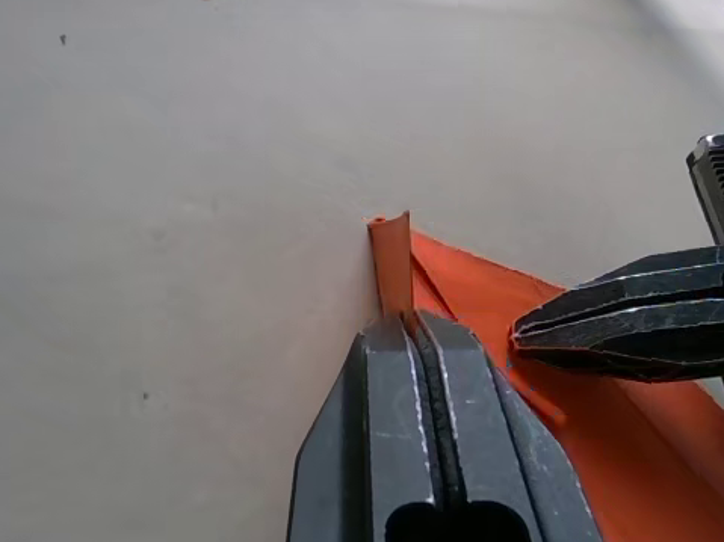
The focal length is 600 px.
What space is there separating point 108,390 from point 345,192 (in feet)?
0.257

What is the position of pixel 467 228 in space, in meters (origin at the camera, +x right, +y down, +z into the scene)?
(0.030, -0.012, 0.171)

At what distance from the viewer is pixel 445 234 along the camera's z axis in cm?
16.5

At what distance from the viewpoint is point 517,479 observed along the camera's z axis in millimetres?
60

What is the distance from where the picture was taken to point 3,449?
3.54 inches

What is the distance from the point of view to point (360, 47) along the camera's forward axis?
0.193 metres

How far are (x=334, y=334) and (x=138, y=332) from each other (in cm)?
4.1

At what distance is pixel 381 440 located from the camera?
2.49 inches

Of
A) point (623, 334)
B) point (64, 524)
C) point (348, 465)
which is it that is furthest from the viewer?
point (623, 334)

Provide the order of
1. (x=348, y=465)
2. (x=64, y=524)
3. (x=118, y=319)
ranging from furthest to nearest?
(x=118, y=319)
(x=64, y=524)
(x=348, y=465)

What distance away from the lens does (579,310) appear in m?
0.153

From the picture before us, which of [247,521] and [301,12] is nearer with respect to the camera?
[247,521]

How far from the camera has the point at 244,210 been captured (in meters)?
0.136

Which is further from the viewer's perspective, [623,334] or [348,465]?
[623,334]

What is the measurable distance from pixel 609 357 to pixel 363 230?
0.069 meters

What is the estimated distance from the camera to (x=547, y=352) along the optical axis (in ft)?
0.506

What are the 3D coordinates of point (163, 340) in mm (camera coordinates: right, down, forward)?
(-37, 13, 111)

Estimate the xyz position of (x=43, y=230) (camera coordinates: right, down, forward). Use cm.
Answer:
(-5.9, -0.8, 11.1)

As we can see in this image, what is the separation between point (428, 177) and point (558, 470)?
122mm

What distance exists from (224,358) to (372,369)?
52 millimetres

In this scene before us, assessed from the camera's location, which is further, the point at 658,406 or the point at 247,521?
the point at 658,406

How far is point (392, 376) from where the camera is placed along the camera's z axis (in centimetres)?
7.1
